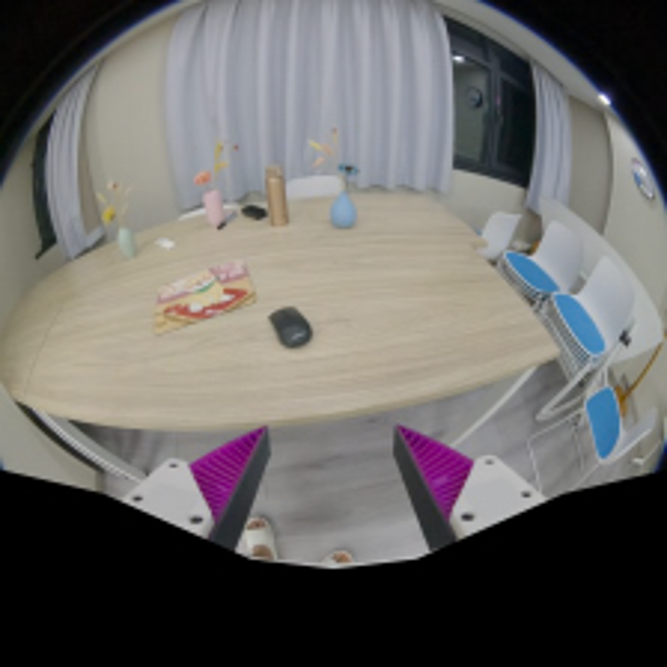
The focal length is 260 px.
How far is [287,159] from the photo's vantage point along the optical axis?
1205mm

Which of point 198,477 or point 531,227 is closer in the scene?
point 198,477

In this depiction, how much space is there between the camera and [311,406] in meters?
0.387

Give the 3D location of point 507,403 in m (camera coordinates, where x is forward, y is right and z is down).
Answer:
(1.223, 1.008, 0.411)

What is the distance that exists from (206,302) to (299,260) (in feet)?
0.872

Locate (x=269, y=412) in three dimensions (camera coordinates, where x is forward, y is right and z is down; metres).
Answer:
(0.378, -0.098, 0.122)

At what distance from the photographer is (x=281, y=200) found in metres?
0.775

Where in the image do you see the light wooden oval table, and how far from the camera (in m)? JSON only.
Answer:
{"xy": [388, 343], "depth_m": 0.477}

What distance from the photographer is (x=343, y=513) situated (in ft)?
2.918

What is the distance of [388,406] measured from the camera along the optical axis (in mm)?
399

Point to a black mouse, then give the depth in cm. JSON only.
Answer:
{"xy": [290, 326], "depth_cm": 46.0}

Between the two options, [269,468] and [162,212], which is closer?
[269,468]

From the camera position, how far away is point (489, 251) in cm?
142.2

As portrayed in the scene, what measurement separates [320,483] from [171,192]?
1803mm

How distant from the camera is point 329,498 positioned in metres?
0.936

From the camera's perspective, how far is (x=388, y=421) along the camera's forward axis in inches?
47.03

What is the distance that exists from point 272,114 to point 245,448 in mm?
1526

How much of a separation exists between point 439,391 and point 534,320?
1.314 ft

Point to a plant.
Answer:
(108, 215)

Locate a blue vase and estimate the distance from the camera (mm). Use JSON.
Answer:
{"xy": [343, 212], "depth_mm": 760}
